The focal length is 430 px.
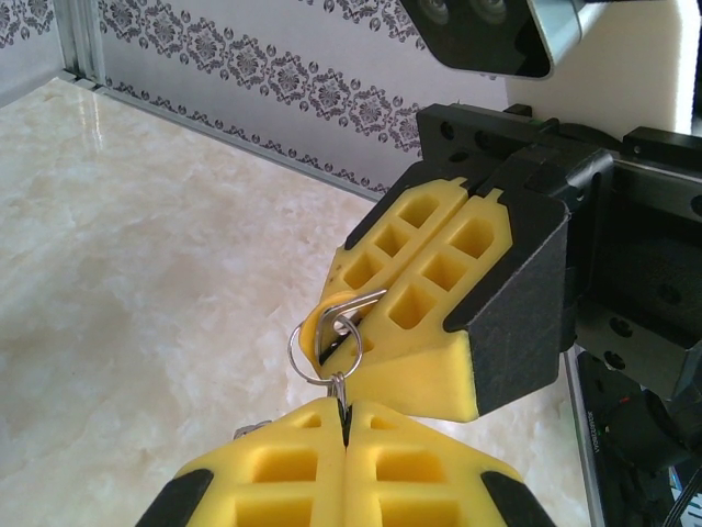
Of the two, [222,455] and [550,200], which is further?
[550,200]

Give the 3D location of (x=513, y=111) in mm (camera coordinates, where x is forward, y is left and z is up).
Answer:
(137, -54, 50)

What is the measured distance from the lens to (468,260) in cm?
10.3

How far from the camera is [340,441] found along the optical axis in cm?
7.3

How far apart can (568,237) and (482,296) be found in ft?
0.13

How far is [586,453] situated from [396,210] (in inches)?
15.59

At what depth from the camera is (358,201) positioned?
564mm

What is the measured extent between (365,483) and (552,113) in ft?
0.39

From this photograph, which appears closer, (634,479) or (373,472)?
(373,472)

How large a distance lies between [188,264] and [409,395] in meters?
0.36

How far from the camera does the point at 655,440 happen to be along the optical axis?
371 millimetres

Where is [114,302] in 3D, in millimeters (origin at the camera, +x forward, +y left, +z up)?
(372, 198, -31)

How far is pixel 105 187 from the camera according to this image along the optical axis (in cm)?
45.6

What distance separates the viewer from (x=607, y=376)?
0.46 m

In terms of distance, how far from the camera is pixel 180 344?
1.195ft

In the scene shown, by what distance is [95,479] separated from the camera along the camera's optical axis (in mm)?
284

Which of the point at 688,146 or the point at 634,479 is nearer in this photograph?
the point at 688,146
